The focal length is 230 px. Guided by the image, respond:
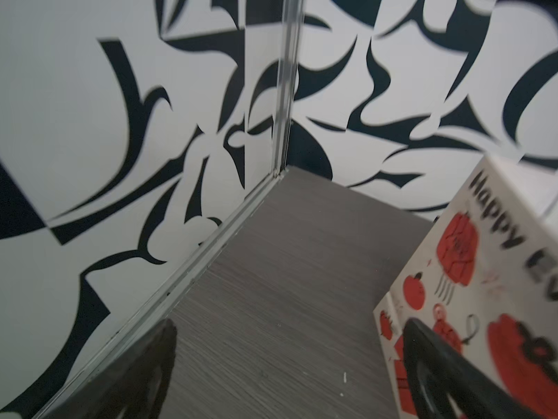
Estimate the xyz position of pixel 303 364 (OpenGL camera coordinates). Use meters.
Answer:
(0.032, -0.186, -0.307)

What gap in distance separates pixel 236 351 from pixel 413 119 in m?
0.503

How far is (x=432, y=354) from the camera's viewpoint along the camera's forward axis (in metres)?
0.076

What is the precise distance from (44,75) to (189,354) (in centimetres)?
30.3

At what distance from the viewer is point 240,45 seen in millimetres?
369

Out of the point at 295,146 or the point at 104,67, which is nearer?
the point at 104,67

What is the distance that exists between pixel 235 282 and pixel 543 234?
0.345 metres

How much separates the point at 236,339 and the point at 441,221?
283 mm

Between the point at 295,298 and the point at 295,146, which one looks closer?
the point at 295,298

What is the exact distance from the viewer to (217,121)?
1.283 ft

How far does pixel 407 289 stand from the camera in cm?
28.3

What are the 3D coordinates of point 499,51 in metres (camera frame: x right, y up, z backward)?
(0.360, 0.240, -0.356)

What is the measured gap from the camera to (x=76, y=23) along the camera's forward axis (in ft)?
0.622

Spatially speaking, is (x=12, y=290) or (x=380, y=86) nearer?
(x=12, y=290)

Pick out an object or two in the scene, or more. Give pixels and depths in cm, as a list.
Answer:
- bag (487,271): 17.8 cm

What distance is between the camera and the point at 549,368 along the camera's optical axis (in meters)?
0.134

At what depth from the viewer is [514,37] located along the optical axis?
0.341 metres

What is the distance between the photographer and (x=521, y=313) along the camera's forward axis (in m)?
0.151
